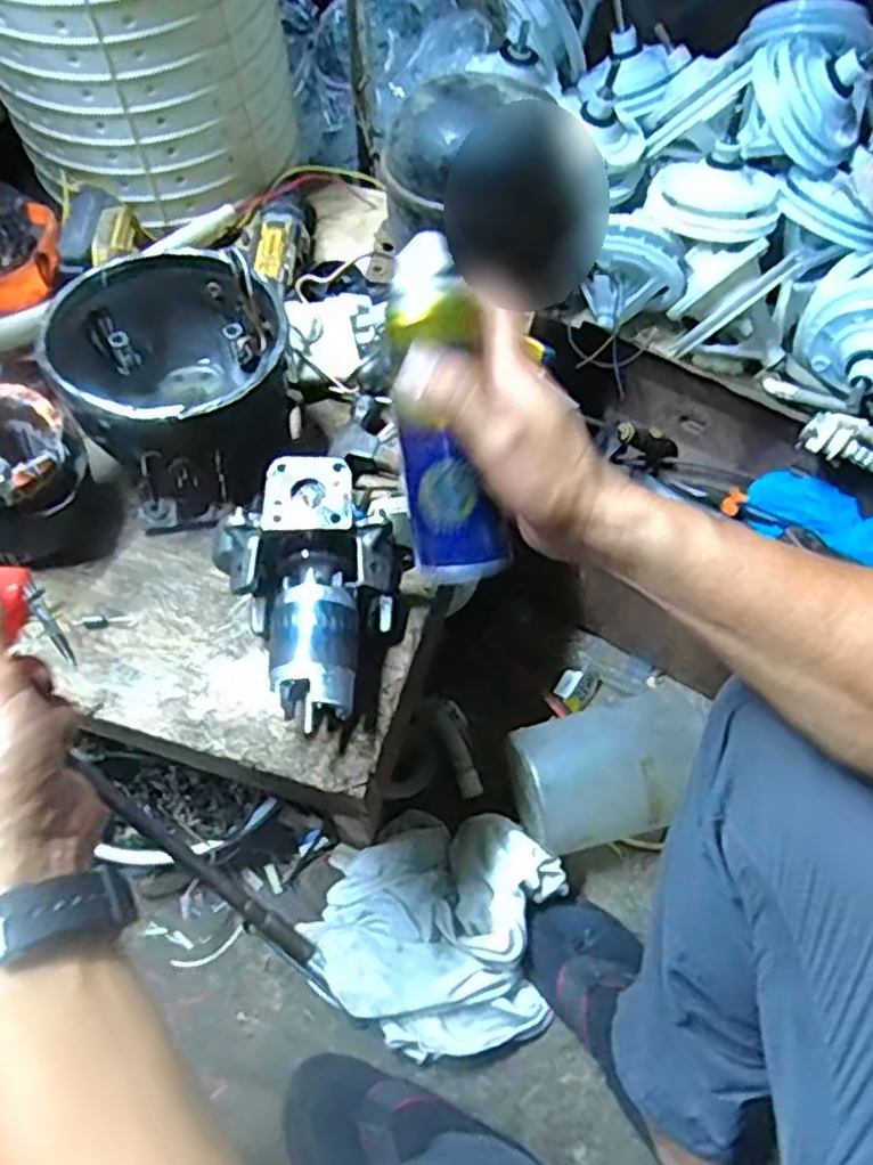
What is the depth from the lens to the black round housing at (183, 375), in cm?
64.7
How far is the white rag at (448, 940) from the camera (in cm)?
75.7
